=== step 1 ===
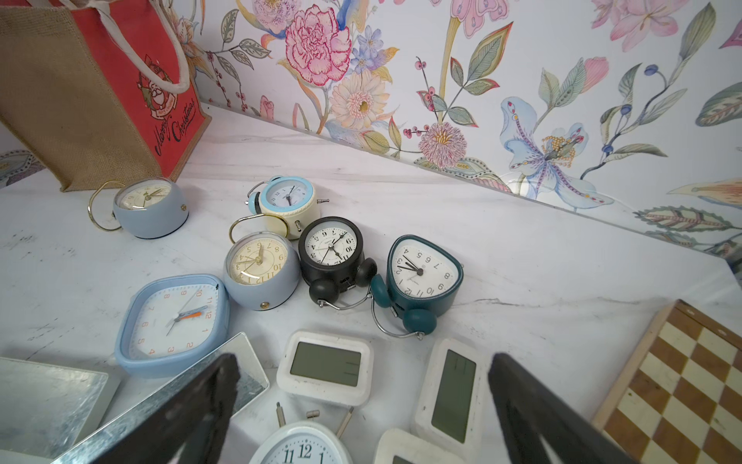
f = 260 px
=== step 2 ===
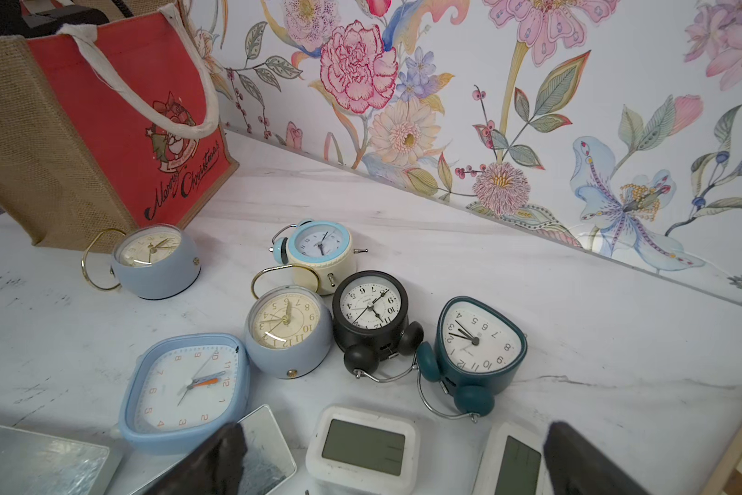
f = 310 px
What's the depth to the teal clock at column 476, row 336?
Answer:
The z-distance from the camera to the teal clock at column 476, row 336 is 11.8 inches.
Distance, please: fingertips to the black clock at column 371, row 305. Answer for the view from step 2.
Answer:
The straight-line distance between the gripper tips and the black clock at column 371, row 305 is 9.4 inches.
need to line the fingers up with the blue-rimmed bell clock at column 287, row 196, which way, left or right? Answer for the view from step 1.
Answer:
To line up with the blue-rimmed bell clock at column 287, row 196, the gripper must shift left.
